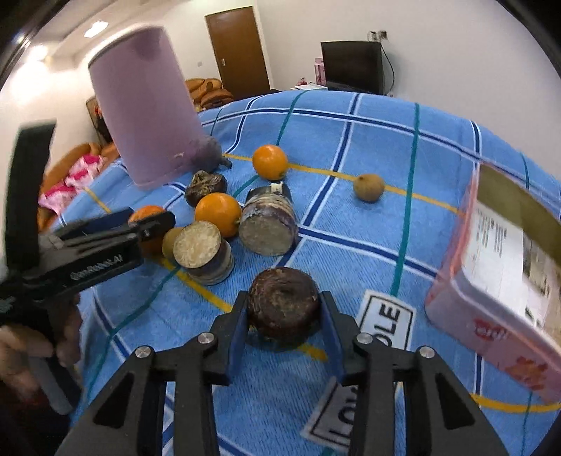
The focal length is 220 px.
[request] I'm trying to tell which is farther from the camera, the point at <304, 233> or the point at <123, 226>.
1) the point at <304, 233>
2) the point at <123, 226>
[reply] 1) the point at <304, 233>
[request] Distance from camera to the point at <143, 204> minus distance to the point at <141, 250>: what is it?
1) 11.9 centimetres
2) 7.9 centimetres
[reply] 1) 11.9 centimetres
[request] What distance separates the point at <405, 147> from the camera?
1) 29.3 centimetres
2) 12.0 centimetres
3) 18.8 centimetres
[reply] 3) 18.8 centimetres
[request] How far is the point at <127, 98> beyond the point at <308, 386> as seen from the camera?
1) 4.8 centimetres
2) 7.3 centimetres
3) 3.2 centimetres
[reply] 2) 7.3 centimetres
